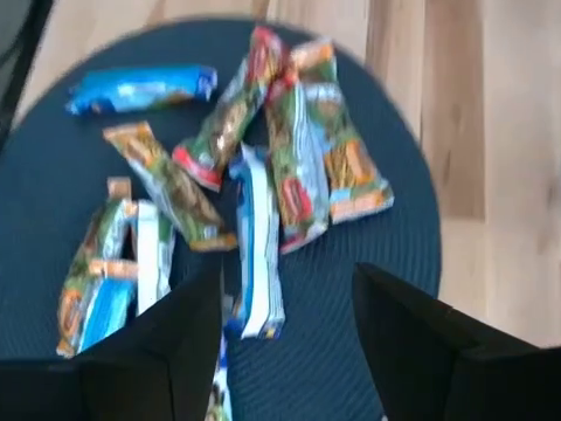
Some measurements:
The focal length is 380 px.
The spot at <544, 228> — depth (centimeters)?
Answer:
25.8
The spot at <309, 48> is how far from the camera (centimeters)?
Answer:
29.3
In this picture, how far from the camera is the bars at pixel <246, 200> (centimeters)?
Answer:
25.8
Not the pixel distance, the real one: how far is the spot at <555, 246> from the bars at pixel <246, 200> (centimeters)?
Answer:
20.1
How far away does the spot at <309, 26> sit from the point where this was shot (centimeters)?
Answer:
32.3
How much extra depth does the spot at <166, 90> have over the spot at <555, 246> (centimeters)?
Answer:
4.1
